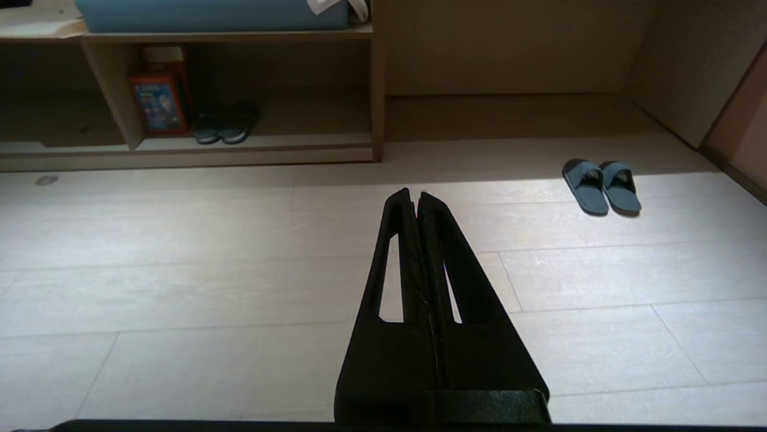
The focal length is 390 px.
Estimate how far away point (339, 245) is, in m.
1.051
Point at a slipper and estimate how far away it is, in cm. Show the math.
Pixel: (582, 173)
Edge pixels: (574, 194), (602, 179)
Size in pixels = sqrt((602 - 574)^2 + (194 - 179)^2) = 32 px
Actual size: about 10.6 cm
Distance = focal length * actual size / size in pixels = 390 * 10.6 / 32 = 129.2 cm
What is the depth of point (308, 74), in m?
1.622
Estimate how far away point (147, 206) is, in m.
1.159
